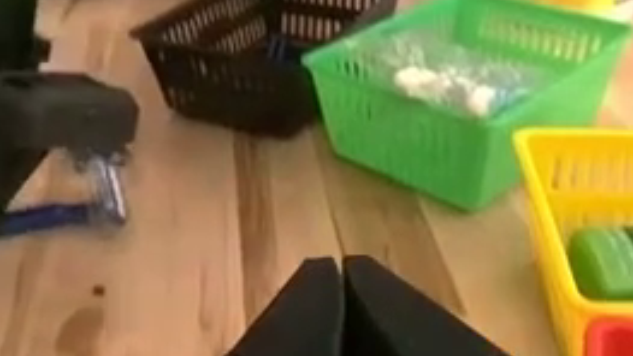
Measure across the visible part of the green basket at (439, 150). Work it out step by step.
Physical size ≈ 17.1 cm
Opposite edges: (339, 154), (632, 26)
Size in pixels = sqrt((632 - 339)^2 + (154 - 26)^2) = 320 px
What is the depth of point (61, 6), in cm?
65.9
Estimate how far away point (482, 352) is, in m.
0.075
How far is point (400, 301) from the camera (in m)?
0.088
